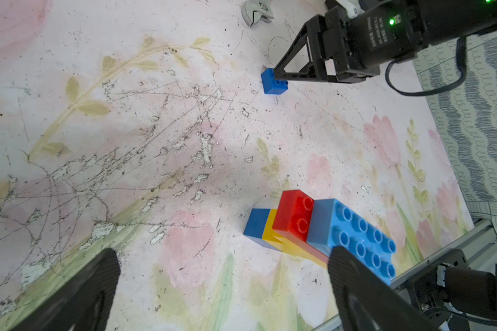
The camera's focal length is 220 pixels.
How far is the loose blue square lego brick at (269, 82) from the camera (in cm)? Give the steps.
Physical span ≈ 4.2 cm
Opposite edges: (261, 74), (282, 93)
Span in pixels = √((282 − 261)² + (93 − 74)²) = 28 px
Depth = focal length × physical span ÷ span in pixels = 220 × 4.2 ÷ 28 = 33.0 cm
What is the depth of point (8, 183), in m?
0.187
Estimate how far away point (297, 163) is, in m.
0.330
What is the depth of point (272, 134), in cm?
32.4
